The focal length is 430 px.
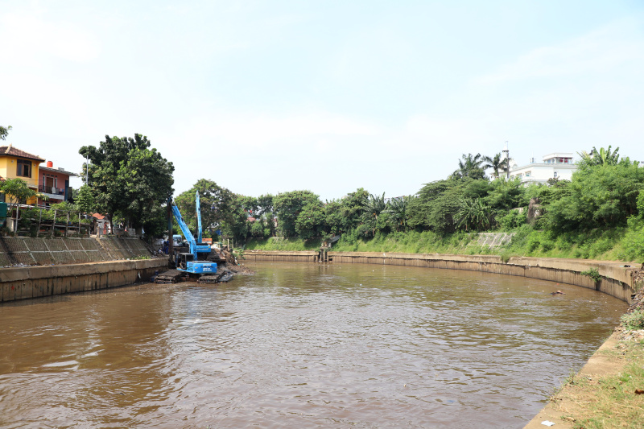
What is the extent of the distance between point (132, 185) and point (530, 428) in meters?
33.8

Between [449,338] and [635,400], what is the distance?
8758 mm

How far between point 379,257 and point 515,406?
53096 mm

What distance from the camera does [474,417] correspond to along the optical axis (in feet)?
26.8

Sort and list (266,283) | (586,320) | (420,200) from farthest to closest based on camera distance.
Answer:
(420,200)
(266,283)
(586,320)

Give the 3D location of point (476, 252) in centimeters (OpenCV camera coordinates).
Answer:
(1707, 417, 4784)

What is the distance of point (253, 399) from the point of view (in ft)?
30.1

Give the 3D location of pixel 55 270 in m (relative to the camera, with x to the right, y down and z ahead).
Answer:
(-14.78, 3.08, 24.12)

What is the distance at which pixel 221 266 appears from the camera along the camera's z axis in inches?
1727

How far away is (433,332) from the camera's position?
15695 mm

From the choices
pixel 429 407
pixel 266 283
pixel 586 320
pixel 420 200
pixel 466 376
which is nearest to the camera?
pixel 429 407

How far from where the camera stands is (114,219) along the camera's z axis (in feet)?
151

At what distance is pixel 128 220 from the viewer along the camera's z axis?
39.6m

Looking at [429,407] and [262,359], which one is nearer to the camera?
[429,407]

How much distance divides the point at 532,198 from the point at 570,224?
28.5 feet

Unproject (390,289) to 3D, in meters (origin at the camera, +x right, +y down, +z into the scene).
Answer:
(4.69, 5.16, 29.94)

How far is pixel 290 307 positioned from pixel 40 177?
37217 mm

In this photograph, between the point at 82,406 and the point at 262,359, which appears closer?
the point at 82,406

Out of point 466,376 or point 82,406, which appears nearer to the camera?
point 82,406

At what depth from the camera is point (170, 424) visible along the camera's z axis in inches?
312

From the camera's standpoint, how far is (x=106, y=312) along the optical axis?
19.6m

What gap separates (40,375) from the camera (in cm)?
1073

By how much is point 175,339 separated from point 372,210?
57690mm
